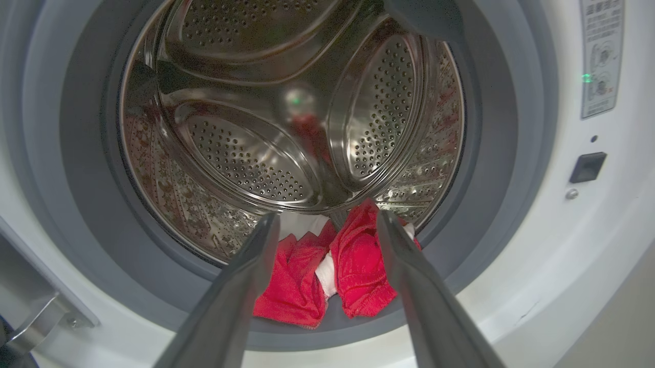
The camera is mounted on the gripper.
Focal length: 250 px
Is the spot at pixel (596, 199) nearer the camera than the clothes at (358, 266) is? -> yes
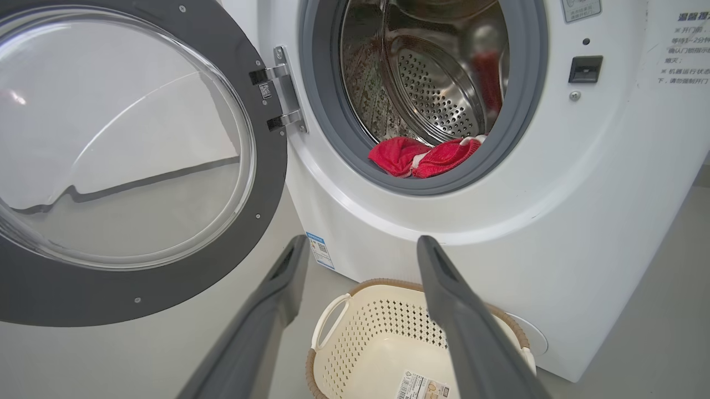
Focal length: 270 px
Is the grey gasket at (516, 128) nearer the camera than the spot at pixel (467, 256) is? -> yes
